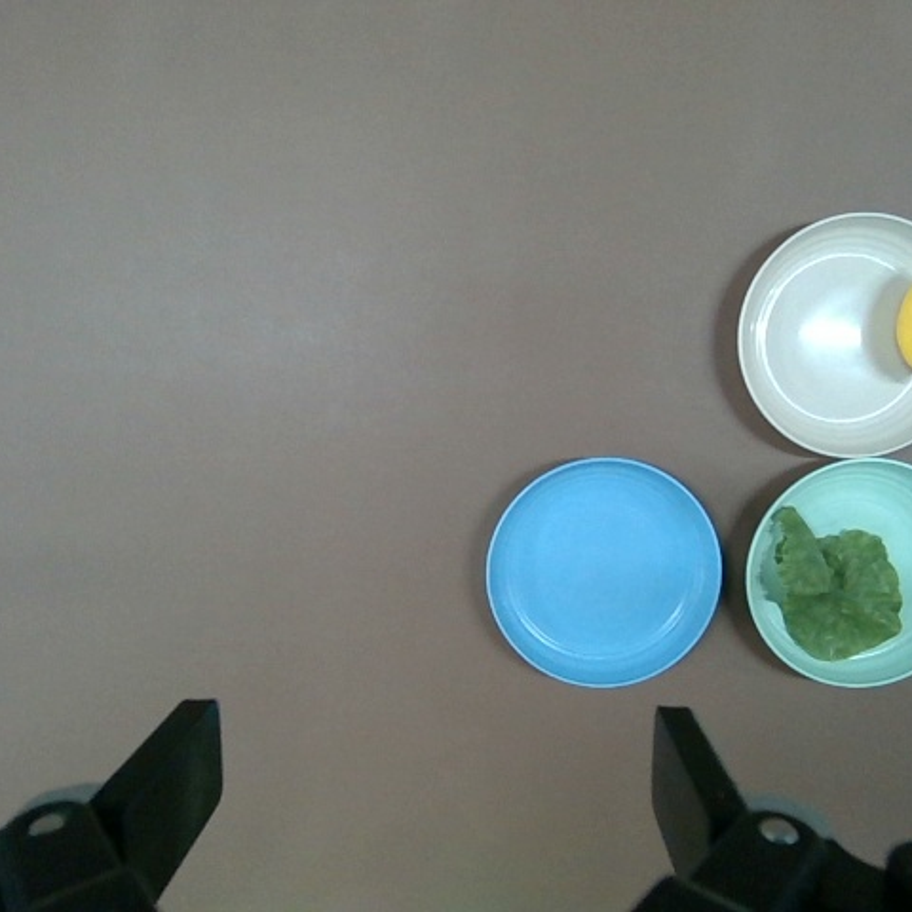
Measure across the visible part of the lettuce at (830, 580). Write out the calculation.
Real span ≈ 9.3 cm
Edge pixels: (784, 587), (895, 572)
Apparent span = sqrt((895 - 784)^2 + (587 - 572)^2) = 112 px
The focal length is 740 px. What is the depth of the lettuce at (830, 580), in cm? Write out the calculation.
Distance = focal length * real span / apparent span = 740 * 9.3 / 112 = 61.4 cm
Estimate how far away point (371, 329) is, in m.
0.62
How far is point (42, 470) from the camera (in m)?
0.64
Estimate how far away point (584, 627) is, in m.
0.64
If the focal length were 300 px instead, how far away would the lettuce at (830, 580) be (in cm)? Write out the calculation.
Distance = focal length * real span / apparent span = 300 * 9.3 / 112 = 24.9 cm
